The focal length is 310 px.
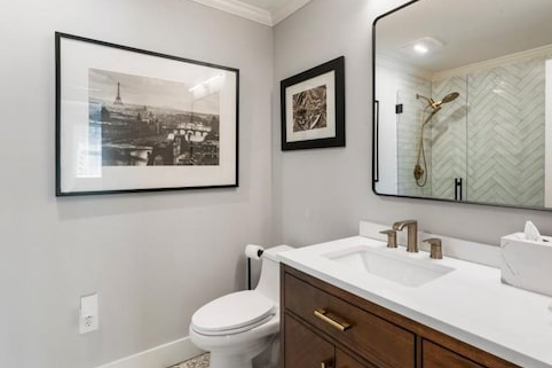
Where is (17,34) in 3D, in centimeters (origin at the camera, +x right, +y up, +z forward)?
(-121, 70, 147)

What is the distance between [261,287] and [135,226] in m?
0.81

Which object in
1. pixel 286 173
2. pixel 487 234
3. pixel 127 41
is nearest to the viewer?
pixel 487 234

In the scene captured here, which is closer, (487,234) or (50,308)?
(487,234)

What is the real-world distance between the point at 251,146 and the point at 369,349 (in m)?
1.56

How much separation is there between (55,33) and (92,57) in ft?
0.59

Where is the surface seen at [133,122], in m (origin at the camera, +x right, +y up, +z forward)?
(-0.79, 0.35, 1.75)

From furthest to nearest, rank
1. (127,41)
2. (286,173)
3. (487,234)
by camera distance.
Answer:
(286,173) → (127,41) → (487,234)

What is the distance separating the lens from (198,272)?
2.06 m

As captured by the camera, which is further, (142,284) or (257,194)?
(257,194)

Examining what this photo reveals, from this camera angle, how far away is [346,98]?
5.58 feet

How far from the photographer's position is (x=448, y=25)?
4.08 ft

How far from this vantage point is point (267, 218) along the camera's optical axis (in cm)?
234

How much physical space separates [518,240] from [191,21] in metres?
2.02

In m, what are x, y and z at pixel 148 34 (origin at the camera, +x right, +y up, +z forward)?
(-0.74, 0.87, 1.80)

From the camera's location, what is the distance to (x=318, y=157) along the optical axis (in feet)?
6.25

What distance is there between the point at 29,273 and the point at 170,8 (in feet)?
5.30

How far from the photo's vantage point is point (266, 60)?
2.26 metres

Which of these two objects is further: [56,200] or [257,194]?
[257,194]

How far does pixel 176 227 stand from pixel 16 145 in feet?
2.92

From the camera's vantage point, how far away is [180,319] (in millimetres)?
2013

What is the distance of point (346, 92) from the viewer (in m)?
1.70

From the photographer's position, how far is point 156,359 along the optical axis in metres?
1.92
